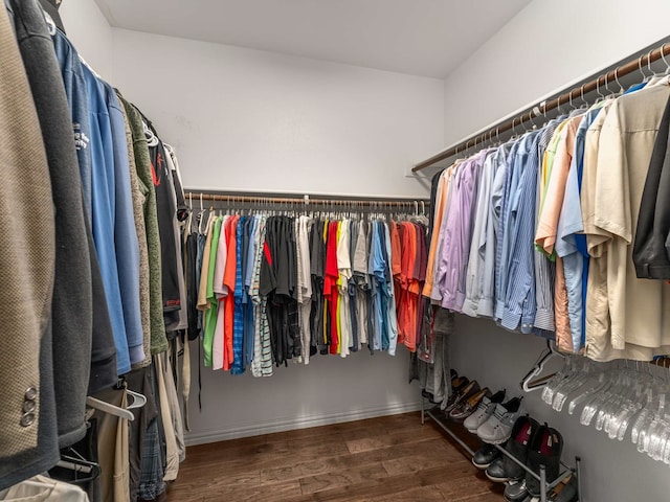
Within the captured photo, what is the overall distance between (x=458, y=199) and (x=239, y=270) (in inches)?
47.9

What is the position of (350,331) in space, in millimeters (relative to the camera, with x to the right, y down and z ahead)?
(94, 497, 1740)

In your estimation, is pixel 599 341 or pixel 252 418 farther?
pixel 252 418

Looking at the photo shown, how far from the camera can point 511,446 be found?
4.87 feet

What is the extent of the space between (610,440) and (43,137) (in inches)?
85.0

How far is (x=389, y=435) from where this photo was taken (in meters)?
1.97

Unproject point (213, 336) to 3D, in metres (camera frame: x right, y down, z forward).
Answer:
(-0.69, 0.49, 1.60)

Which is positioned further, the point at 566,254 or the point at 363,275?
the point at 363,275

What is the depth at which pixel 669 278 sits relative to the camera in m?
0.68

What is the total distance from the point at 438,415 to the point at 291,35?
2911 mm

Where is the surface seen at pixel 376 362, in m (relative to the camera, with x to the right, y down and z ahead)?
(0.33, 0.89, 2.25)

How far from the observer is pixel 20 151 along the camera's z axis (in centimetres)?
36

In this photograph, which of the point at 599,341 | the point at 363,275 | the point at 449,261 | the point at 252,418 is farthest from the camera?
the point at 252,418

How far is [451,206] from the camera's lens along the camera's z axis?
1.43 metres

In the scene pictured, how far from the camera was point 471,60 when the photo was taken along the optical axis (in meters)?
2.06

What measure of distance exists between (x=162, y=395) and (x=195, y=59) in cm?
208

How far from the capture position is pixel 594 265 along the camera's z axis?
2.87 ft

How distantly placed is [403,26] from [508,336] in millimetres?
2090

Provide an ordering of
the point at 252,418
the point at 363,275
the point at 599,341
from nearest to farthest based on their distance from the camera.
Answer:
1. the point at 599,341
2. the point at 363,275
3. the point at 252,418

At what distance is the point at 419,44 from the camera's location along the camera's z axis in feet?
6.41

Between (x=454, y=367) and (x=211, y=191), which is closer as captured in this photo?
(x=211, y=191)

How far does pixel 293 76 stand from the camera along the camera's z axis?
6.73 ft

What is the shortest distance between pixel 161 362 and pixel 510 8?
2.75 meters
